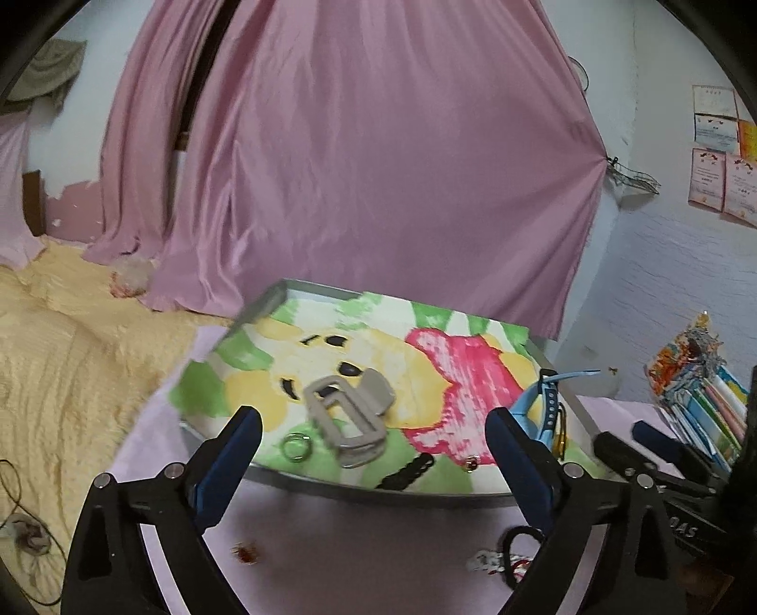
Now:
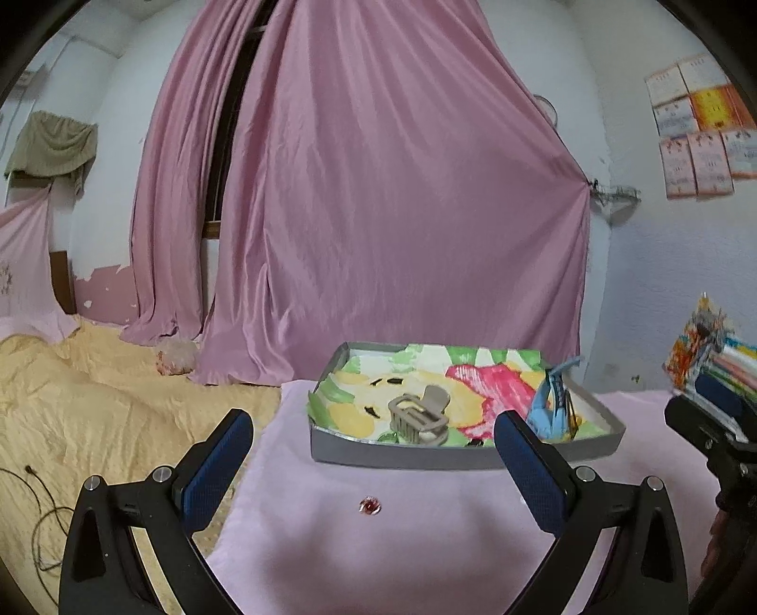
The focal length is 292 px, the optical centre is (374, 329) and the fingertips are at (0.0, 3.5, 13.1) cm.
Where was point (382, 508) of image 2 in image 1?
[263, 559]
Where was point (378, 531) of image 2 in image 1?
[252, 596]
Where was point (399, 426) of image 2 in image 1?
[314, 425]
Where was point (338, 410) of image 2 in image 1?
[242, 383]
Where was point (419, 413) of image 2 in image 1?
[346, 413]
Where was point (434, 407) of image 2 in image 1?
[371, 405]
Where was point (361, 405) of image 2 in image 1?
[278, 374]
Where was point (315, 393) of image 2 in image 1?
[206, 361]
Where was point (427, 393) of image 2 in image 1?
[364, 382]
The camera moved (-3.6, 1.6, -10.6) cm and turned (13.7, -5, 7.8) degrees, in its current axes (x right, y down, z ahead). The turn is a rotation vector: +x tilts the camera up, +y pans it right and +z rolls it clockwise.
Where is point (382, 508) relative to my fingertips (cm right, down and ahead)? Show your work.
Match in image 1: (263, 559)
Lens distortion: too large to triangulate
Depth by eye ~ 18.7 cm
Right of the camera ~ 0.6 cm
Down from the camera ~ 13.3 cm
From the fingertips = (right, down, depth) - fingertips = (0.6, 13.3, 18.7) - (0.0, 3.5, 13.1) = (0.6, 9.8, 5.6) cm
Between the fingers? no
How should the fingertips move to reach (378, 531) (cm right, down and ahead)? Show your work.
Match in image 1: (252, 596)
Lens distortion: too large to triangulate
Depth by eye ~ 16.5 cm
Right of the camera ~ 0.3 cm
Down from the camera ~ 13.8 cm
From the fingertips = (right, down, depth) - fingertips = (0.3, 13.8, 16.5) - (0.0, 3.5, 13.1) = (0.3, 10.3, 3.4) cm
Between the fingers? no
